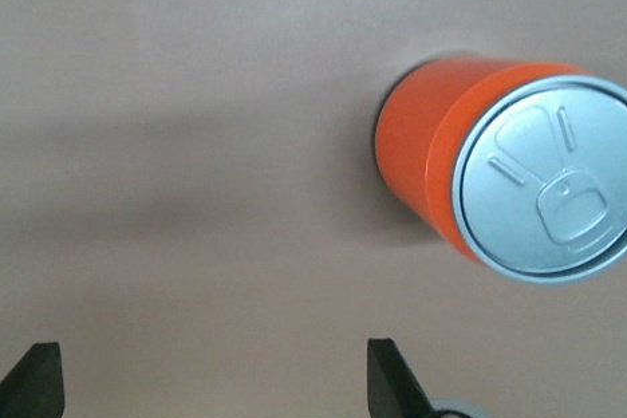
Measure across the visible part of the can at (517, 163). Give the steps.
Physical size: about 16.4 cm
Edge pixels: (475, 260), (561, 63)
Size in the image = sqrt((561 - 475)^2 + (260 - 63)^2) = 215 px
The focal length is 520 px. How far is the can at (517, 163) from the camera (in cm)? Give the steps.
Distance from the camera = focal length * physical size / size in the image = 520 * 16.4 / 215 = 39.7 cm
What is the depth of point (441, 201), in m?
0.412
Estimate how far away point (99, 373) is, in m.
0.651
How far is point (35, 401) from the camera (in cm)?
13.2
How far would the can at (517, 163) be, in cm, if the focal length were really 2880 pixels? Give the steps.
Distance from the camera = focal length * physical size / size in the image = 2880 * 16.4 / 215 = 219.7 cm
